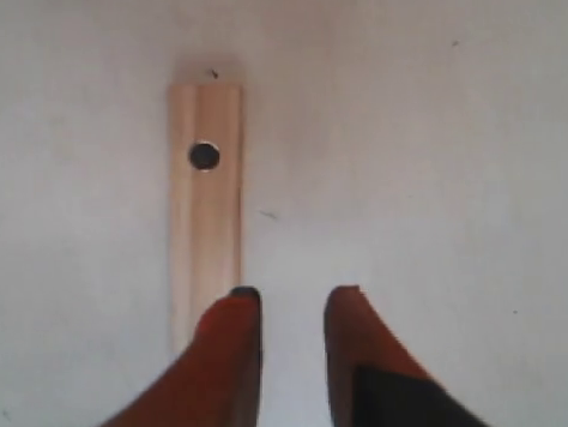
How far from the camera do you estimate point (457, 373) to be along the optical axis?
17.3 cm

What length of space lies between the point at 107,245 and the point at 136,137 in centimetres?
3.1

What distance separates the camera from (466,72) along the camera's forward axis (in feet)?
0.520

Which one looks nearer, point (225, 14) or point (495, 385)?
point (225, 14)

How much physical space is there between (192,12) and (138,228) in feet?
0.197

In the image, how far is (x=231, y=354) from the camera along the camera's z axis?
9.0 cm

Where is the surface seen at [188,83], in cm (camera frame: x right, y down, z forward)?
(-2.5, -3.5, 15.6)

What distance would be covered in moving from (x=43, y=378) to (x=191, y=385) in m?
0.107

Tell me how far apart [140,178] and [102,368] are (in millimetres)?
55

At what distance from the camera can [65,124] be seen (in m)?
0.157

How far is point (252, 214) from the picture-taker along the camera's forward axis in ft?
0.535

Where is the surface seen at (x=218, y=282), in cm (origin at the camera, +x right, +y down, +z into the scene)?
(-1.8, 1.8, 16.1)

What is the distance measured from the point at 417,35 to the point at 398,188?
0.137ft

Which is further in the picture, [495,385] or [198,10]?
[495,385]

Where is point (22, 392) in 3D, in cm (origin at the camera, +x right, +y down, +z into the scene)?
(-7.3, 5.0, 17.2)

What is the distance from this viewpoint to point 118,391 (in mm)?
173

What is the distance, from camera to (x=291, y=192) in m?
0.161

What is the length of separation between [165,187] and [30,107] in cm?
4.1

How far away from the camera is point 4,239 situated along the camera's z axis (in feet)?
0.534

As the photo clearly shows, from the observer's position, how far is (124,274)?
0.544ft
